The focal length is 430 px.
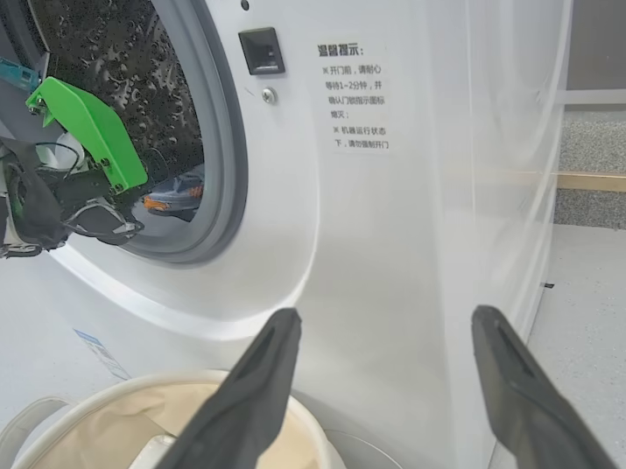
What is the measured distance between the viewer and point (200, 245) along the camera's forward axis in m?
0.390

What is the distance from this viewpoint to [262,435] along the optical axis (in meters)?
0.080

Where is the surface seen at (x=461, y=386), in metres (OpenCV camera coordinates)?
(0.106, 0.110, 0.291)

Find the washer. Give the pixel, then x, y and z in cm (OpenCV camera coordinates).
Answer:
(389,206), at (3.9, -1.4, 22.1)

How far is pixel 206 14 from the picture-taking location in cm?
24.9

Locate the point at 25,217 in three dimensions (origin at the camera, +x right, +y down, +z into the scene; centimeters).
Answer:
(-18.4, -1.0, 30.8)

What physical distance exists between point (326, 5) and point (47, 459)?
18.24 inches

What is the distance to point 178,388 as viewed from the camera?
45.5 cm

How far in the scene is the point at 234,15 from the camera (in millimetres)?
236

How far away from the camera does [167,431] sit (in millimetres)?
476

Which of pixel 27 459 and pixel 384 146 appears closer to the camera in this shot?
pixel 384 146

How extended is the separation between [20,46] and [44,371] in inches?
25.56

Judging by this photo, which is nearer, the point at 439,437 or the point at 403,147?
the point at 403,147

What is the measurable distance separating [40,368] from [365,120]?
0.928 meters

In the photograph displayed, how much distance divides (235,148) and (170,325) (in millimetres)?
261

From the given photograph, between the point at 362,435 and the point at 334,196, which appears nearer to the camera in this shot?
the point at 334,196

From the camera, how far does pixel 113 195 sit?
0.342 meters

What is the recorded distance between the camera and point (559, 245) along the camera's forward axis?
77.1 centimetres
